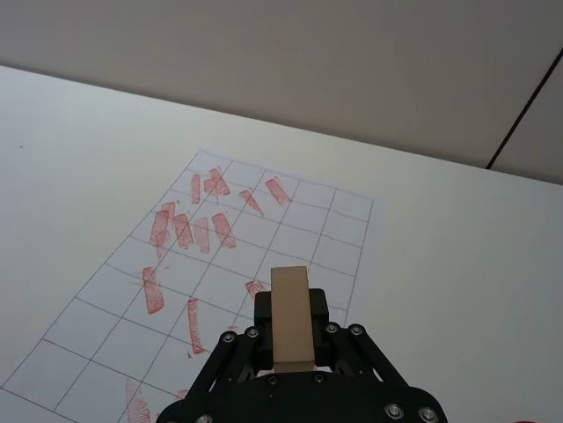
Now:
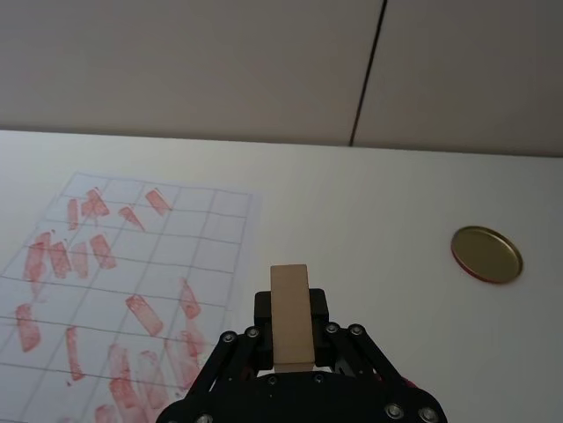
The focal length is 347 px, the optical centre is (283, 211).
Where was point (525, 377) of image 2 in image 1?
out of view
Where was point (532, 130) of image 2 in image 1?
out of view
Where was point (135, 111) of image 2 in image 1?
[264, 99]
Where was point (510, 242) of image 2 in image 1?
out of view
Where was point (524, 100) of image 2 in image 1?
out of view
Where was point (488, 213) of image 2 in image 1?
out of view
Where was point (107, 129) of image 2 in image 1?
[231, 113]
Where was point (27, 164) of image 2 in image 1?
[158, 134]
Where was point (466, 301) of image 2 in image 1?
out of view
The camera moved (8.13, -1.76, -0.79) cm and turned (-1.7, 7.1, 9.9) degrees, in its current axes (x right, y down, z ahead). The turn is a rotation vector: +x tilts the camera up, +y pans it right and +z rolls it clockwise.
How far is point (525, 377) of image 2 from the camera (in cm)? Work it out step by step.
Same point in image 1: out of view, so can't triangulate
Estimated depth: about 28.9 cm
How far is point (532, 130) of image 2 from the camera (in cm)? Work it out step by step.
Same point in image 1: out of view, so can't triangulate
Estimated depth: about 44.5 cm
